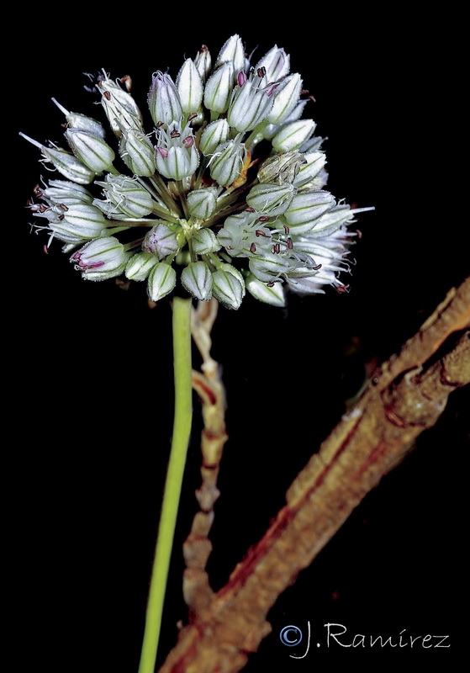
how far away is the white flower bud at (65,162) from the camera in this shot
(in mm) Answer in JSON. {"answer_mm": 85}
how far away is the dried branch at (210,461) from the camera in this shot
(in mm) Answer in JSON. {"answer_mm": 94}
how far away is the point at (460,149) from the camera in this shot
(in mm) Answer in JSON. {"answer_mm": 106}
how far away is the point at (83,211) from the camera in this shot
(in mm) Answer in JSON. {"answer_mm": 82}
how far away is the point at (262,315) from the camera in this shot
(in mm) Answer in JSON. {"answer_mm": 109}
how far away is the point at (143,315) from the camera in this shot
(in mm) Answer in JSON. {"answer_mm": 114}
